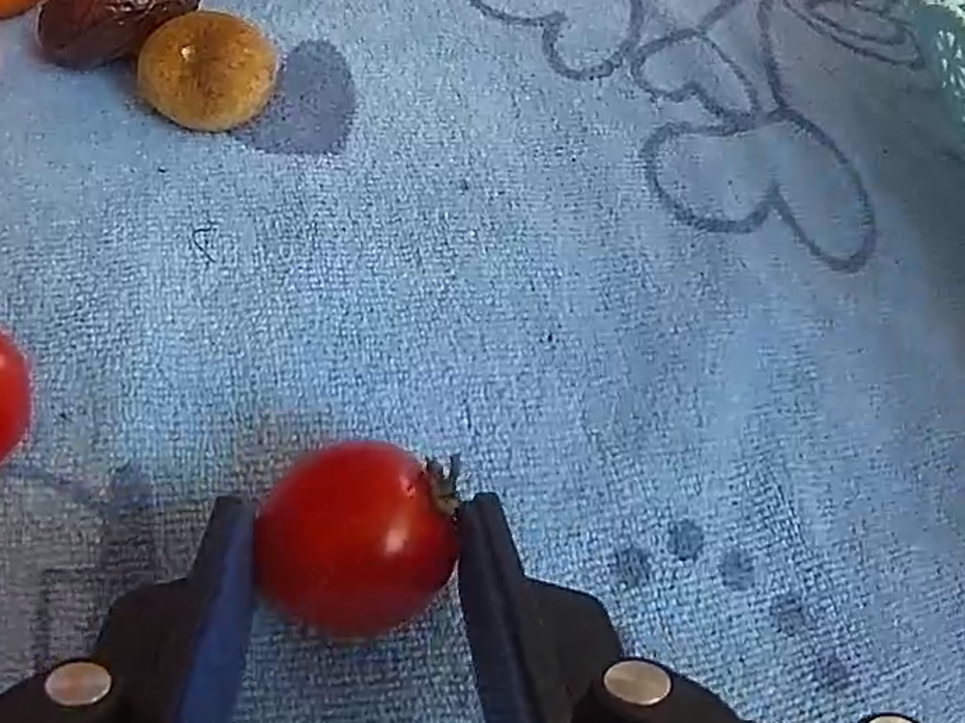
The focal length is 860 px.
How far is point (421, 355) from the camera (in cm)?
15.4
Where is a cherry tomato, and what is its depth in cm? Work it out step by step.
Pixel: (353, 536)
Edge pixels: (355, 442), (355, 636)
Span in the image = 636 − 442 = 194 px
Physical span ≈ 2.8 cm
Depth = focal length × physical span / span in the image = 860 × 2.8 / 194 = 12.4 cm
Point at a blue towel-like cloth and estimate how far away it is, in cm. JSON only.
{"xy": [602, 202], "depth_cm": 17.9}
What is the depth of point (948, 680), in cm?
12.0
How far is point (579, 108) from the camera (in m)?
0.195
